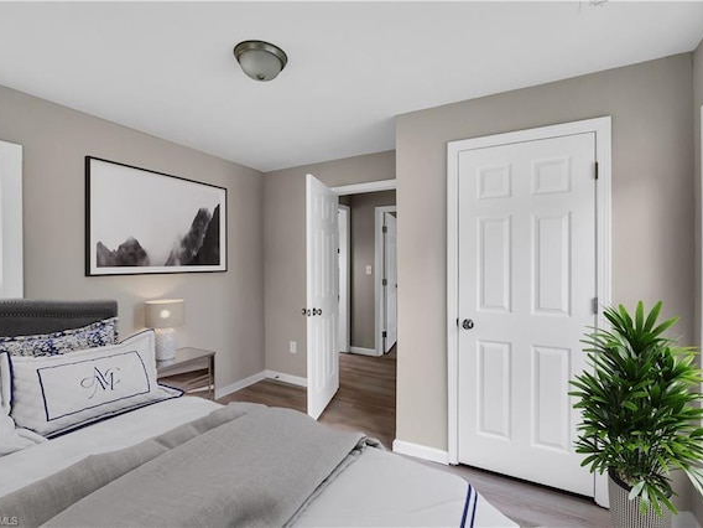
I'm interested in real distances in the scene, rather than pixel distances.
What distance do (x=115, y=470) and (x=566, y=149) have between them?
2.47m

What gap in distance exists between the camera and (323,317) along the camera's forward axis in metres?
3.23

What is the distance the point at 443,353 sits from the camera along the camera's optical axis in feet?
7.83

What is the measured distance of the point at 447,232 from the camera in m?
2.35

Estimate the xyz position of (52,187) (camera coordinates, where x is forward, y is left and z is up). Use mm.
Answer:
(2406, 1935, 494)

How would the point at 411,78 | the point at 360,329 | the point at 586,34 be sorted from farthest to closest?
1. the point at 360,329
2. the point at 411,78
3. the point at 586,34

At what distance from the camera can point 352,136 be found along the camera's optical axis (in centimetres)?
299

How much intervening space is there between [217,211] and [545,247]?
2.88m

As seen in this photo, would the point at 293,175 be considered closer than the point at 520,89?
No

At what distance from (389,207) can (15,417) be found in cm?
437

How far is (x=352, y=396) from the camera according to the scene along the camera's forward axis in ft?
11.9

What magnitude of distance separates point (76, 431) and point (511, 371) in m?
2.19

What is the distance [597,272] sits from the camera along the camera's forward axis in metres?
1.94

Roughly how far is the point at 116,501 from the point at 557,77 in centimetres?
264

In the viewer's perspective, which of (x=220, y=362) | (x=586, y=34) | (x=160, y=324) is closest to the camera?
(x=586, y=34)

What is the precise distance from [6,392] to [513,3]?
2566 mm

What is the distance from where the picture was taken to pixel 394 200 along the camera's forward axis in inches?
200

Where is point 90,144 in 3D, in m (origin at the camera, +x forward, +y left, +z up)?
(2.60, 1.83, 0.84)

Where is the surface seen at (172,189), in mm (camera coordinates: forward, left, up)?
(3170, 1538, 646)

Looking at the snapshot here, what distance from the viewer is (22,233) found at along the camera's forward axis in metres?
2.25

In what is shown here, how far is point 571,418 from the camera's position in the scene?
1999 millimetres

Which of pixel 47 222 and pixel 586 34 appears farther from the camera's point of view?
pixel 47 222

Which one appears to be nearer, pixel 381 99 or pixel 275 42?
pixel 275 42
